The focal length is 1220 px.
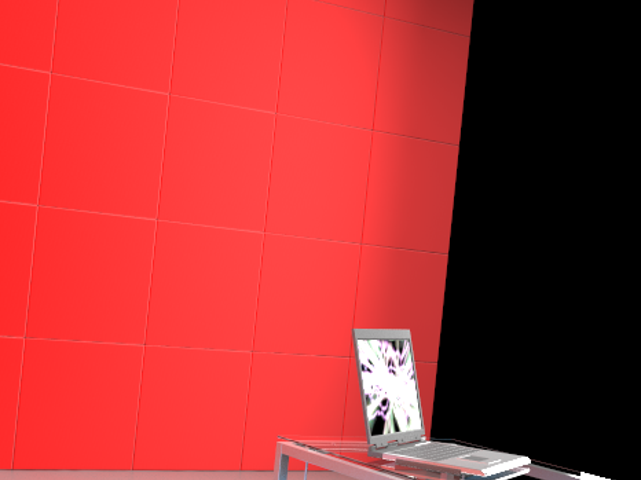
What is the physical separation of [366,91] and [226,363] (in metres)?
1.34

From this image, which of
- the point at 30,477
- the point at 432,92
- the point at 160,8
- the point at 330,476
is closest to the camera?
the point at 30,477

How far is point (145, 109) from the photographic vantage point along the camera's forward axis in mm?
4763

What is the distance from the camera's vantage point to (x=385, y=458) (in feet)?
8.82

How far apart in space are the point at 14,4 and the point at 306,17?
1283mm

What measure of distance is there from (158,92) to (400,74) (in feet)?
3.95

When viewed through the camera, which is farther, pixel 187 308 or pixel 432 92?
pixel 432 92

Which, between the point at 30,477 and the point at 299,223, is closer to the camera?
the point at 30,477

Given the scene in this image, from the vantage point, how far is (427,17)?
5.53 metres

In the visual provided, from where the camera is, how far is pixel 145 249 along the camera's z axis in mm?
4778

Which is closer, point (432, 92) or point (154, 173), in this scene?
point (154, 173)

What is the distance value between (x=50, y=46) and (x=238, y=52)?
0.82 m

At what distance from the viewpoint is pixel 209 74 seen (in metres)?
4.92

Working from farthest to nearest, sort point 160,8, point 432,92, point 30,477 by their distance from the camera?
point 432,92, point 160,8, point 30,477

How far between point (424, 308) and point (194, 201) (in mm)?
1277

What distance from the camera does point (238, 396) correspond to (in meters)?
5.04

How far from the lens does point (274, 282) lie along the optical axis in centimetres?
512

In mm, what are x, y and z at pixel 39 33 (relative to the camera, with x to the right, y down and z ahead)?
(-1048, -769, 4511)

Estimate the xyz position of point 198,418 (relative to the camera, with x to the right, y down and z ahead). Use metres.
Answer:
(-0.50, 0.73, 4.93)

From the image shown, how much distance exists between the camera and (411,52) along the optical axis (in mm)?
5489

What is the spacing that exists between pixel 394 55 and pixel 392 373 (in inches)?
109

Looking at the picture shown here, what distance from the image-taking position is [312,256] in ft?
17.1

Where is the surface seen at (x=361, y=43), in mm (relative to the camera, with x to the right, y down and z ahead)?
(173, -850, 5332)
